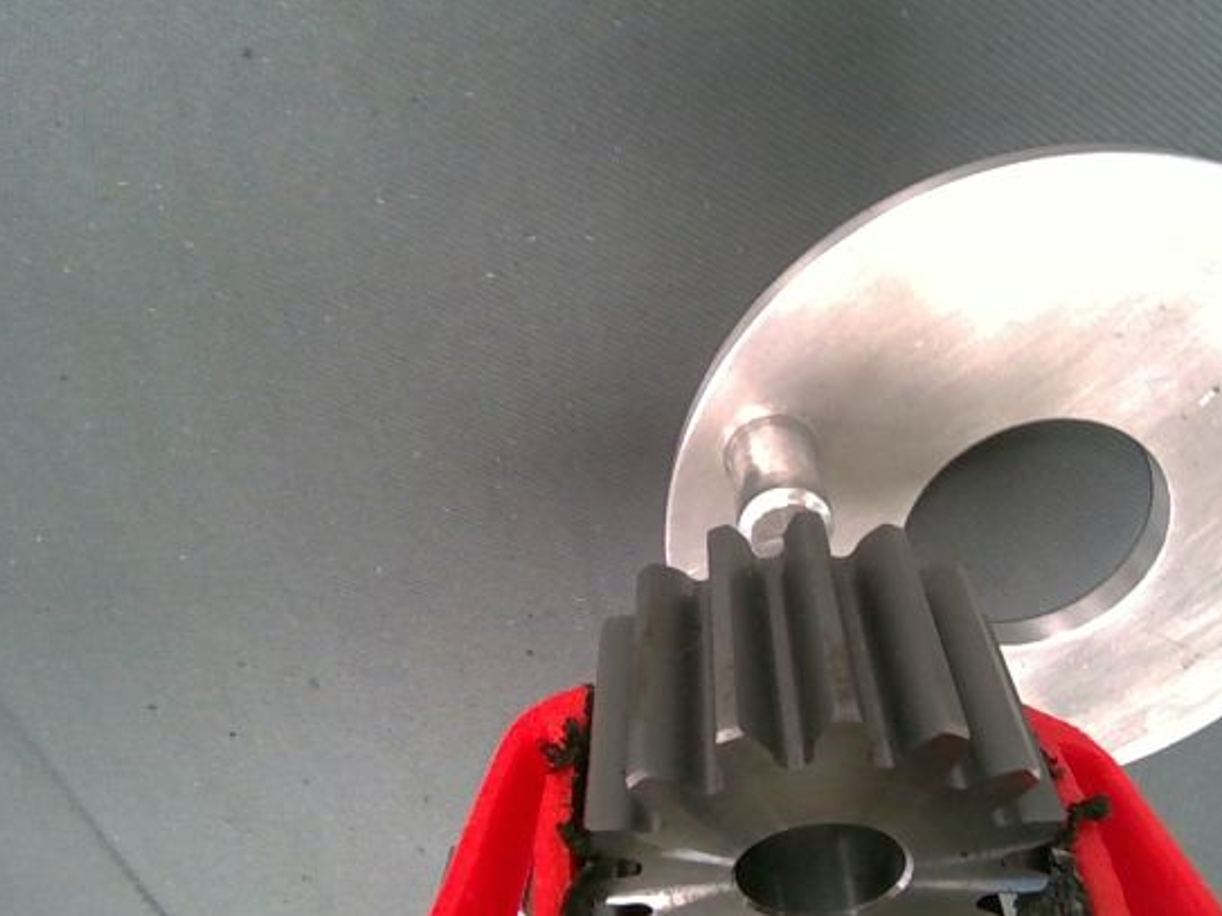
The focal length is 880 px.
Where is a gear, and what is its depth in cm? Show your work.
Pixel: (820, 786)
Edge pixels: (588, 791), (1019, 707)
Span in pixels = √((1019 - 588)² + (791 - 707)²) = 439 px
Real span ≈ 3.7 cm
Distance = focal length · real span / span in pixels = 880 · 3.7 / 439 = 7.4 cm
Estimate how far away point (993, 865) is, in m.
0.077
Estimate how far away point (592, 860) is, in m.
0.074
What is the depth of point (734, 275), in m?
0.139
